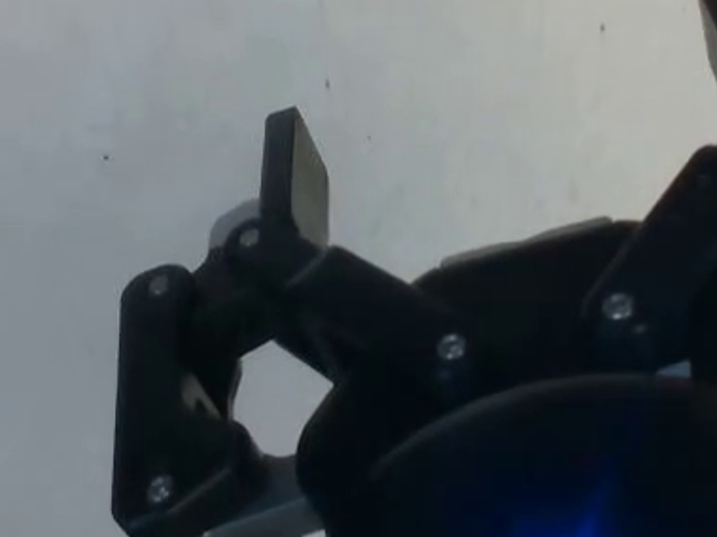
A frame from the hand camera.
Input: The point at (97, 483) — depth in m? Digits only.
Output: 0.677
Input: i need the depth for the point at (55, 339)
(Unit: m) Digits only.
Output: 0.615
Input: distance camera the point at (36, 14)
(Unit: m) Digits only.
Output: 0.509
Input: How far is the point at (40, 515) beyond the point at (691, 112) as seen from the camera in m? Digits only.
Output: 0.164
